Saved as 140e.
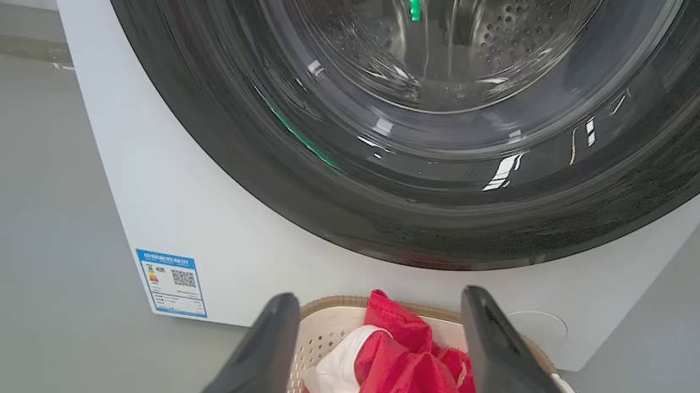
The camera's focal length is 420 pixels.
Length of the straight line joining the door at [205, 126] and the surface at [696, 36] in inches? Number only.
13.8
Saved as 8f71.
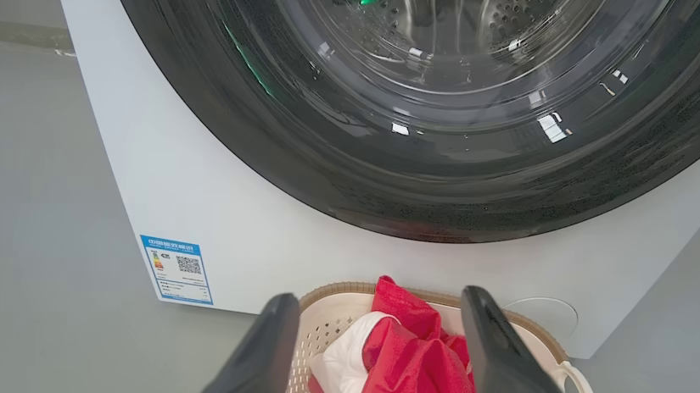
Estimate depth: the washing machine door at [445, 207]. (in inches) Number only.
13.4
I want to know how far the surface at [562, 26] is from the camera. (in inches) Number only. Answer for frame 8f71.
11.7
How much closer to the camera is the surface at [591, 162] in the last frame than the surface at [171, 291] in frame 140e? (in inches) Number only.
7.7
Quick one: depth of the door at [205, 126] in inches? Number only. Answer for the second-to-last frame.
13.2
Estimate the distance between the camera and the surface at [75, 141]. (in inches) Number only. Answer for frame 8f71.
32.0
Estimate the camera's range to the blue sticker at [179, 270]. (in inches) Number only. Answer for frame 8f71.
19.1
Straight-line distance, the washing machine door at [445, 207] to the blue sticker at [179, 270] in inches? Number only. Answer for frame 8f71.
12.5
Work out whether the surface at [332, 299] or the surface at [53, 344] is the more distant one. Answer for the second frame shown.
surface at [53, 344]
